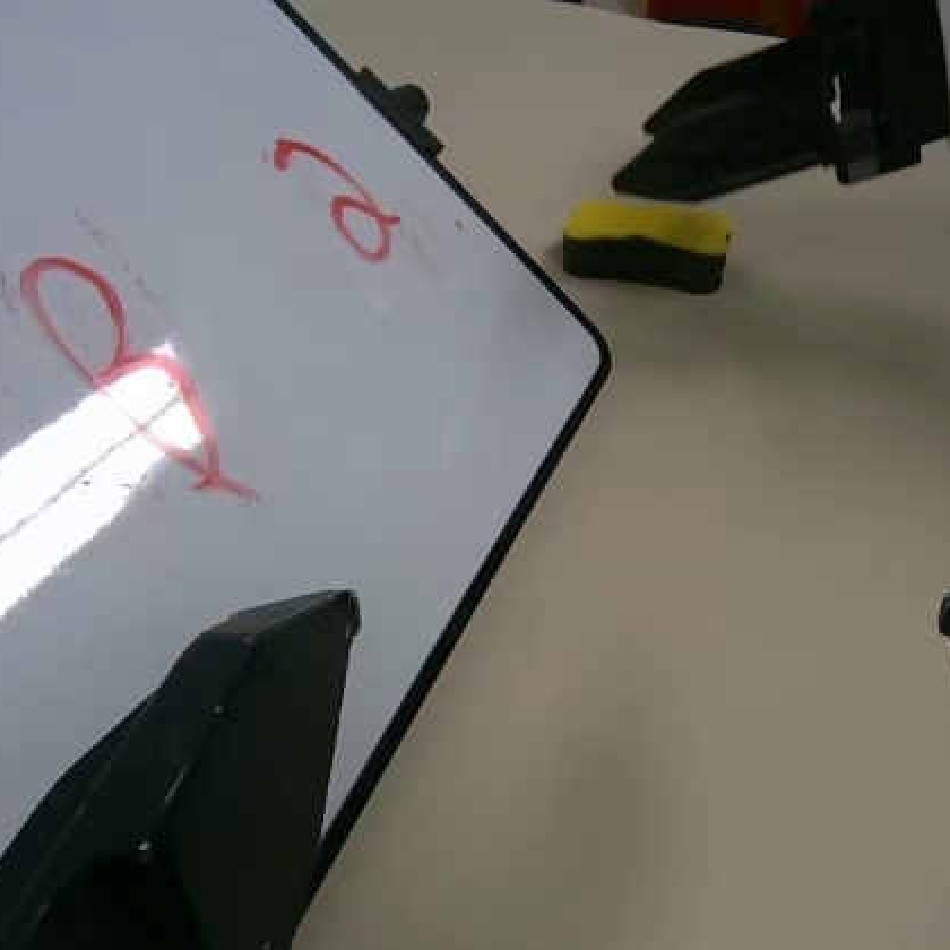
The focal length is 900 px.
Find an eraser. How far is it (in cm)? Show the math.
Position in the image: (645, 243)
Edge pixels: (565, 232), (726, 254)
Size in pixels = √((726 − 565)² + (254 − 232)²) = 162 px
Real size ≈ 6.4 cm
Distance from the camera = focal length × real size / size in pixels = 900 × 6.4 / 162 = 35.6 cm
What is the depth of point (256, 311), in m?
0.22
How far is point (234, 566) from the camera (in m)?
0.19
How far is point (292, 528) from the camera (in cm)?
20.3
